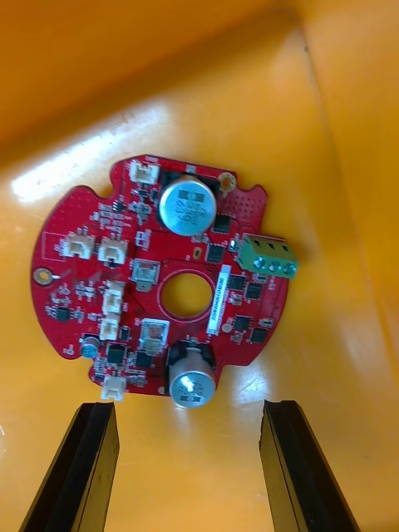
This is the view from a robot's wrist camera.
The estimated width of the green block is 19 millimetres.
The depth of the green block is 101 millimetres.
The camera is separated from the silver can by 112 millimetres.
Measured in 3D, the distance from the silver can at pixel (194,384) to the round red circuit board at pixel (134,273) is 43 millimetres.
